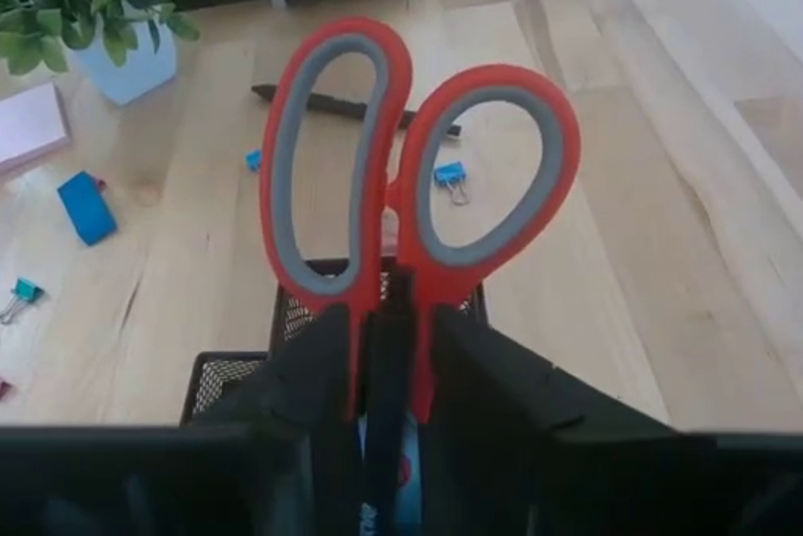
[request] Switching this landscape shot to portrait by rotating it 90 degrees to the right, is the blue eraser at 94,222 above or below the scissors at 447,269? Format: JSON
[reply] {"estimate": "above"}
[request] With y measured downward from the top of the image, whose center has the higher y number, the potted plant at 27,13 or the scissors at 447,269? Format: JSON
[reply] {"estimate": "the scissors"}
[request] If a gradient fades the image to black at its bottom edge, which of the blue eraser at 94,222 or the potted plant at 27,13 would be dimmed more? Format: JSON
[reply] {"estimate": "the blue eraser"}
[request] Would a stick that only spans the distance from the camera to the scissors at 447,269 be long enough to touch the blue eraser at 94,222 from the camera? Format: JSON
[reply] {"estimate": "no"}
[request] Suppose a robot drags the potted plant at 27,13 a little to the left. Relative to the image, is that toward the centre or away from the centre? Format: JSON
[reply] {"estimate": "away from the centre"}
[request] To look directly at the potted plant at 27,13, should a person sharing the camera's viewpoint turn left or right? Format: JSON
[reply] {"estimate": "left"}
